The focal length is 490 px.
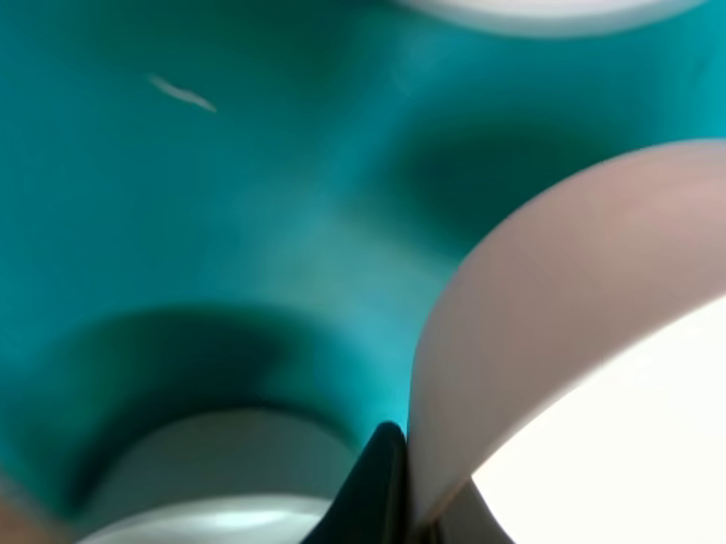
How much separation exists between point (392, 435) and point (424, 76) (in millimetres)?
94

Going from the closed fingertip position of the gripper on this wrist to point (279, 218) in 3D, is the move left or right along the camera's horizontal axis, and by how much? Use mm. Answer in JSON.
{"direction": "left", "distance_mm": 33}

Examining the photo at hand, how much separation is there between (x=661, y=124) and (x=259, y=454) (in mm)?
165

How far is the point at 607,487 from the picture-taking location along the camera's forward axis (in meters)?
0.122

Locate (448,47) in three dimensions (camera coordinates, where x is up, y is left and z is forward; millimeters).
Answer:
(59, -23, 127)

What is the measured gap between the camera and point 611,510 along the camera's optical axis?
0.121 metres

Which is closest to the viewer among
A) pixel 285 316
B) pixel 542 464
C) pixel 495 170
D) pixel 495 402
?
pixel 495 402

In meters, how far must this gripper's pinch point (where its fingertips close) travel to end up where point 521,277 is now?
0.041

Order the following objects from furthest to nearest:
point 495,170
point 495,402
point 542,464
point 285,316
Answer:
point 285,316 → point 495,170 → point 542,464 → point 495,402

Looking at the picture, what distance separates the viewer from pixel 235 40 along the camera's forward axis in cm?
12.3

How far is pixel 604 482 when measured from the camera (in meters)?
0.122

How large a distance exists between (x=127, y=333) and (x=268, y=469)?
6.4 cm

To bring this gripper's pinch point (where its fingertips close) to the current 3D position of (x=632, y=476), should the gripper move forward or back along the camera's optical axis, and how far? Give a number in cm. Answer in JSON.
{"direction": "forward", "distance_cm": 2.7}

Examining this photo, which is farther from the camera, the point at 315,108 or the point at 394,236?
the point at 394,236

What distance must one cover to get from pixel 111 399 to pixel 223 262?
0.072 m

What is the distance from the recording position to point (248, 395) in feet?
0.618

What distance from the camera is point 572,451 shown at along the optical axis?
12.3cm

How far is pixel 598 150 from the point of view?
14.7 centimetres

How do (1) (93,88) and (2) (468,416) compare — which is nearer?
(2) (468,416)

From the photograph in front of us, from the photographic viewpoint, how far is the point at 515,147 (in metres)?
0.144

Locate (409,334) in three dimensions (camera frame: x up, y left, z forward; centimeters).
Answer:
(-2.3, -1.7, 18.0)

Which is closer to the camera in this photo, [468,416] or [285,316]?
[468,416]

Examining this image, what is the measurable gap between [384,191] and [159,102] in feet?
0.209

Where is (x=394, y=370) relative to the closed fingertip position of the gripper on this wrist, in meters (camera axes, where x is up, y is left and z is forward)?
(-0.004, -0.004, 0.094)

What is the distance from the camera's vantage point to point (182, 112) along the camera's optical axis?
0.430ft

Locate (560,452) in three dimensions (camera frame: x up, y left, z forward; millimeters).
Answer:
(-47, -51, 123)

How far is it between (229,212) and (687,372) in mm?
133
